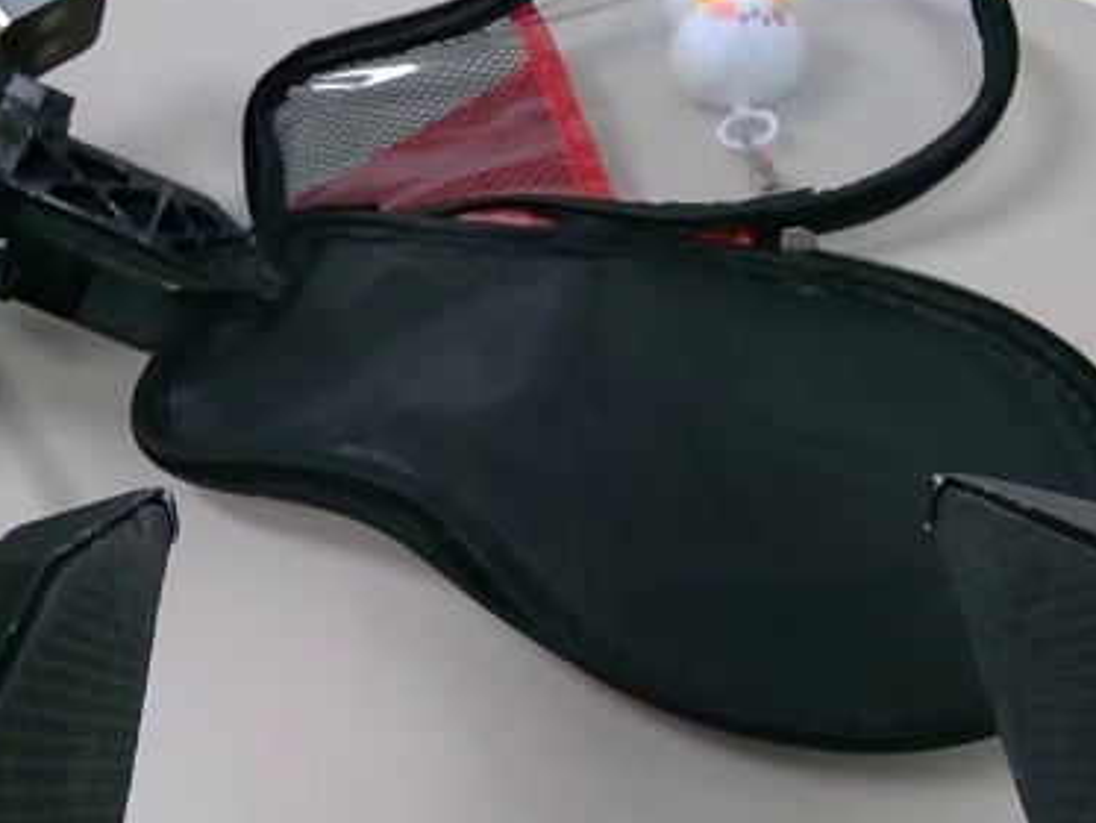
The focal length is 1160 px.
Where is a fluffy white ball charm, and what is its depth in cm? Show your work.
Pixel: (741, 45)
Opposite edges: (670, 56), (805, 43)
Span in pixels = sqrt((805 - 670)^2 + (56 - 43)^2) = 136 px
Actual span: about 4.9 cm
Depth = focal length * actual span / span in pixels = 1160 * 4.9 / 136 = 41.8 cm
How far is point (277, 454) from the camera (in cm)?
32.0
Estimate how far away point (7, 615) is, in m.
0.073
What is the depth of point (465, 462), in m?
0.313
